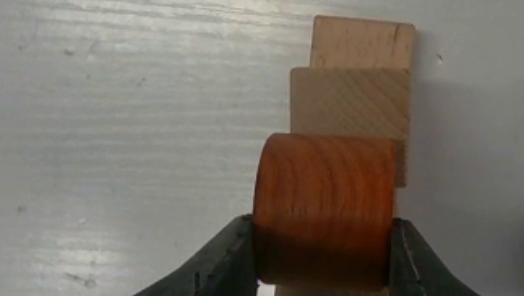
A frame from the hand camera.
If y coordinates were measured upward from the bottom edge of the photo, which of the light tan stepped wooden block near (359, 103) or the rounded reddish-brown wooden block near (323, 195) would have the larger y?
the light tan stepped wooden block

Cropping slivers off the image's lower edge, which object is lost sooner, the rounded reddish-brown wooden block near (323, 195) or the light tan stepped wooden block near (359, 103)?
the rounded reddish-brown wooden block

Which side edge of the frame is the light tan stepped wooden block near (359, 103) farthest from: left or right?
left

